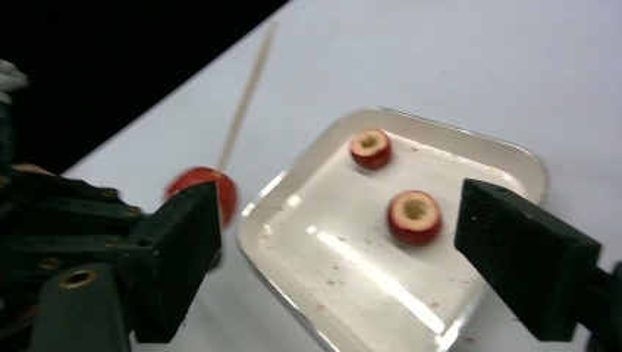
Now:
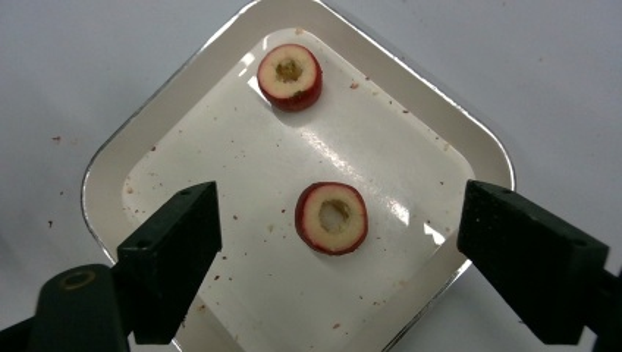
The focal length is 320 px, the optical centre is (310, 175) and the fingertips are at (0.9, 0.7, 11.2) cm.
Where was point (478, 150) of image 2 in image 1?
[515, 164]
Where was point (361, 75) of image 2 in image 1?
[418, 144]
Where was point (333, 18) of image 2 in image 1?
[393, 115]
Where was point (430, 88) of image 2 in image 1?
[464, 133]
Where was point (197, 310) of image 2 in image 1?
[315, 309]
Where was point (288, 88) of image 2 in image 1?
[369, 150]
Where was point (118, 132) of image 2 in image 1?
[256, 201]
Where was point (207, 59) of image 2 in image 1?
[315, 153]
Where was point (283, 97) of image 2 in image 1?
[367, 155]
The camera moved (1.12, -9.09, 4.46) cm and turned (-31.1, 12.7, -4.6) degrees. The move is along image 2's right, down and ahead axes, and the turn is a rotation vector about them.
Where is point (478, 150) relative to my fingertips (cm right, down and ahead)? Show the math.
Same point in image 1: (515, 164)
Lens distortion: small
Corrected for the turn = (515, 164) rotated by (31.1, -12.7, 4.6) degrees = (456, -4)
Parallax in y = -4 − 150 = -154 px
Pixels from centre = -4 − 175 = -179 px
Depth = (focal length × move down − pixels from centre × move ahead) ÷ parallax = (320 × (-9.09) − (-179) × 4.46) ÷ (-154) = (-2908.8 − (-798.34)) ÷ (-154) = -2110.46 ÷ (-154) = 13.7 cm
Right of the camera = (x − centre x) × depth ÷ focal length = (478 − 310) × 13.7 ÷ 320 = 7.2 cm
Down from the camera = (y − centre y) × depth ÷ focal length = (150 − 175) × 13.7 ÷ 320 = -1.1 cm
From the fingertips = (right, down, depth) − fingertips = (7.2, -1.1, 13.7) − (0.9, 0.7, 11.2) = (6.3, -1.8, 2.5) cm
Between the fingers? no
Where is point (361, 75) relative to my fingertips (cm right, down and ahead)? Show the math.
Same point in image 1: (418, 144)
Lens distortion: small
Corrected for the turn = (418, 144) rotated by (31.1, -12.7, 4.6) degrees = (367, -47)
Parallax in y = -47 − 75 = -122 px
Pixels from centre = -47 − 175 = -222 px
Depth = (focal length × move down − pixels from centre × move ahead) ÷ parallax = (320 × (-9.09) − (-222) × 4.46) ÷ (-122) = (-2908.8 − (-990.12)) ÷ (-122) = -1918.68 ÷ (-122) = 15.7 cm
Right of the camera = (x − centre x) × depth ÷ focal length = (361 − 310) × 15.7 ÷ 320 = 2.5 cm
Down from the camera = (y − centre y) × depth ÷ focal length = (75 − 175) × 15.7 ÷ 320 = -4.9 cm
From the fingertips = (right, down, depth) − fingertips = (2.5, -4.9, 15.7) − (0.9, 0.7, 11.2) = (1.6, -5.6, 4.5) cm
Between the fingers? no
